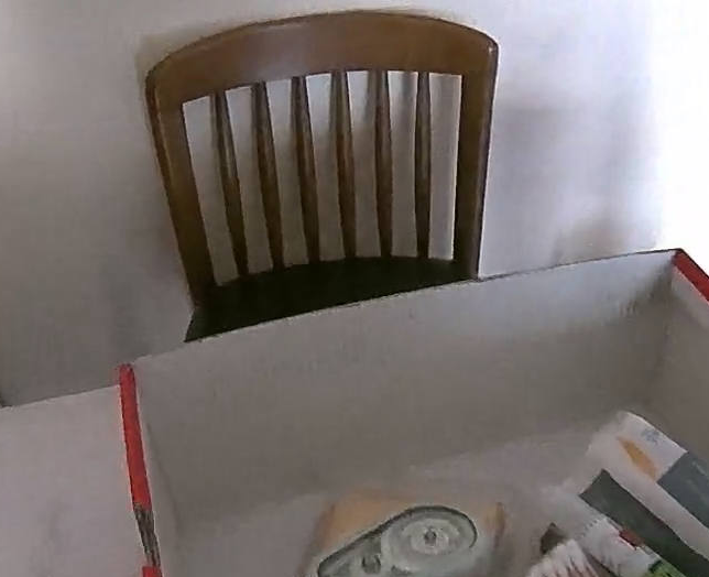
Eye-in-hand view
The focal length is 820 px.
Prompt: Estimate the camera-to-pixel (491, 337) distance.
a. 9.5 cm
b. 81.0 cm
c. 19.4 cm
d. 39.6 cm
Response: d

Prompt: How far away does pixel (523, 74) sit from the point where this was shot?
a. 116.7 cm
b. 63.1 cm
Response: a

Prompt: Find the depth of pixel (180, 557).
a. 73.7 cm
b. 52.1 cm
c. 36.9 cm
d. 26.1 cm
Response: c

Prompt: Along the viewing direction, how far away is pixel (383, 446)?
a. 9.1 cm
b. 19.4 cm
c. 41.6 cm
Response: c

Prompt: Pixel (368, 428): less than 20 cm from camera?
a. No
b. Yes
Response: a

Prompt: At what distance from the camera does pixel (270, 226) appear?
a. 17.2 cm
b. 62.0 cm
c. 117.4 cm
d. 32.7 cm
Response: c

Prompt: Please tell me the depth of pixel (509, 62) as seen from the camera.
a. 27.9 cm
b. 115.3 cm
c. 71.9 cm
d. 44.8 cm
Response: b

